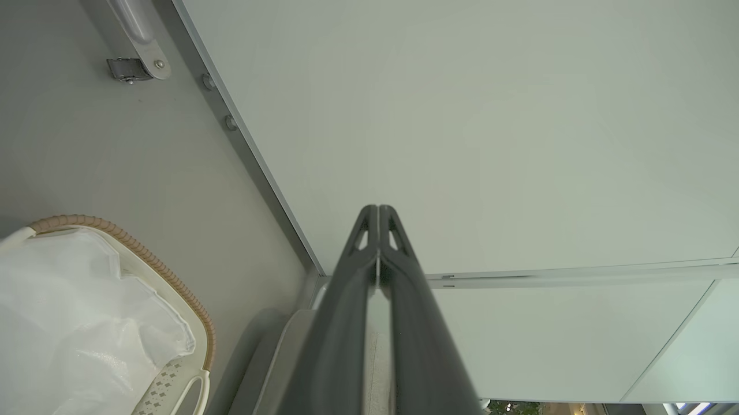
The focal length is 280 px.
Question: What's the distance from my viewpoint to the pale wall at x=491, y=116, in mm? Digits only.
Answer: 535

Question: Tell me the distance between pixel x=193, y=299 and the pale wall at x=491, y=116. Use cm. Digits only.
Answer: 58.3

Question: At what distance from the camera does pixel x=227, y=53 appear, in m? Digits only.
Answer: 0.538

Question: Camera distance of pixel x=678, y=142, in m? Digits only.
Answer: 0.495

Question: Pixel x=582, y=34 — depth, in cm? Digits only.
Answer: 42.8

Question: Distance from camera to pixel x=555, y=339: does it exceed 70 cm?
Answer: yes

